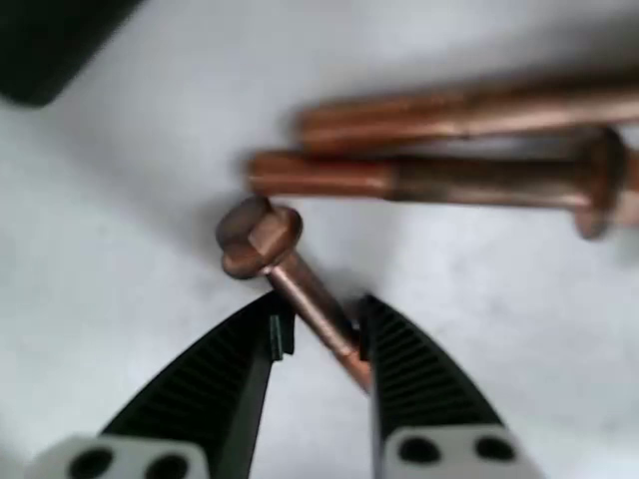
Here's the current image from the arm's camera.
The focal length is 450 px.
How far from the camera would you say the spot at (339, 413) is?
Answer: approximately 15.8 cm
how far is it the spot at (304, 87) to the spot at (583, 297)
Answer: approximately 8.7 cm
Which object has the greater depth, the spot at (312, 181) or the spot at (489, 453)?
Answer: the spot at (312, 181)
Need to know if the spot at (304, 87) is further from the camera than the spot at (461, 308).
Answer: nope
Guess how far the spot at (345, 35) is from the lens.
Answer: approximately 8.6 cm
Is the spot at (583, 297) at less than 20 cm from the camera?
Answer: yep
